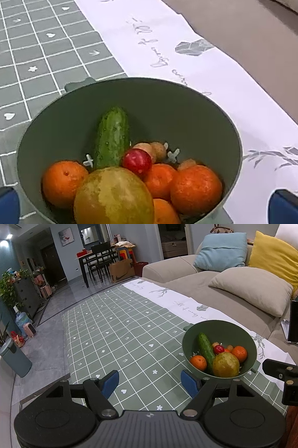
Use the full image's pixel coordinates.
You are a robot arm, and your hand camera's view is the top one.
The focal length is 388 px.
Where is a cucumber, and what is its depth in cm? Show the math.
Pixel: (112, 136)
Endpoints: (96, 136), (130, 141)
Size in pixels = √((130 − 96)² + (141 − 136)²) = 34 px
True size ≈ 3.4 cm
Depth = focal length × true size ÷ size in pixels = 388 × 3.4 ÷ 34 = 38.8 cm
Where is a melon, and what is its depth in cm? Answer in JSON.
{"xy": [114, 205], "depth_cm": 27.2}
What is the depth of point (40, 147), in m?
0.36
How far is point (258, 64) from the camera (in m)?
0.56
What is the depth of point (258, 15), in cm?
67.2
